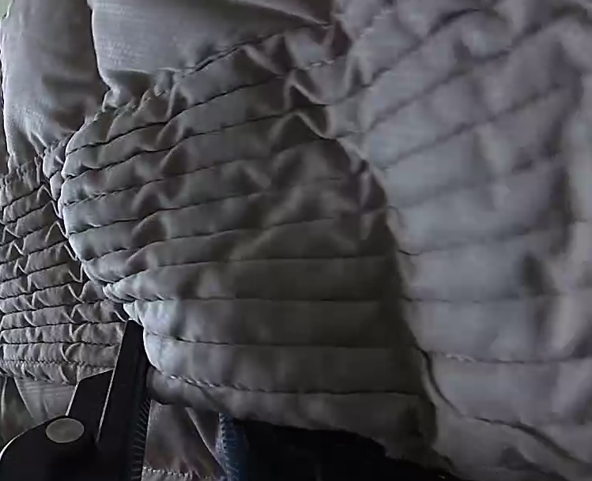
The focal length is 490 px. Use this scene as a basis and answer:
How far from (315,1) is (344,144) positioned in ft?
0.084

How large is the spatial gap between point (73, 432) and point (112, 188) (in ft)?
0.191

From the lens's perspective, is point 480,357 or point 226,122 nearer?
point 480,357

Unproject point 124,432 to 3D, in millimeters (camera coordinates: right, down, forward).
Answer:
(-29, 34, 77)

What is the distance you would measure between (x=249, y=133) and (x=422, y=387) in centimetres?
5.4

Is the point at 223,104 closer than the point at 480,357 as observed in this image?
No

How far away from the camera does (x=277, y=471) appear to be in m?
0.078

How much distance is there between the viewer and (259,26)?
85 millimetres

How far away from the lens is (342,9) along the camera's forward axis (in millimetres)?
75

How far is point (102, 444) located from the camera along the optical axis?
0.074 metres

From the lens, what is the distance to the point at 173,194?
9.9 centimetres

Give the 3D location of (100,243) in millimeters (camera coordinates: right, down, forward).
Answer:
(-47, 1, 111)

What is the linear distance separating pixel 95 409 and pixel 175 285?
3.0cm

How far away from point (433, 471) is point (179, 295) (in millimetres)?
60

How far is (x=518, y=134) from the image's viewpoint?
0.195 feet

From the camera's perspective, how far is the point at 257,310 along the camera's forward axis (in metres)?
0.088

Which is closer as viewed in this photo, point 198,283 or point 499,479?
point 499,479

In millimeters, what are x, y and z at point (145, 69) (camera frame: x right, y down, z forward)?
(-33, -39, 101)

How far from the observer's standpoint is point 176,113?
96 mm

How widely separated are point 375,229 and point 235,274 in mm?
27

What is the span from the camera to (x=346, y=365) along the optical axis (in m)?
0.080
